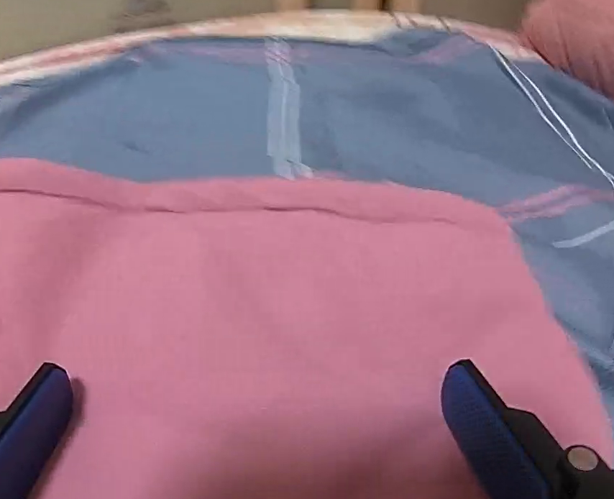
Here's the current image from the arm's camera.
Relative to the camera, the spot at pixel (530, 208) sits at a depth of 31 cm.
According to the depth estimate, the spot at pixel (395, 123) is 40 cm from the camera.
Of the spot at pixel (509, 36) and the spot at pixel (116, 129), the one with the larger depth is the spot at pixel (509, 36).
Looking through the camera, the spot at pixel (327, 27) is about 63 cm away.
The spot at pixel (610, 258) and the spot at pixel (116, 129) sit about 43 cm from each other.
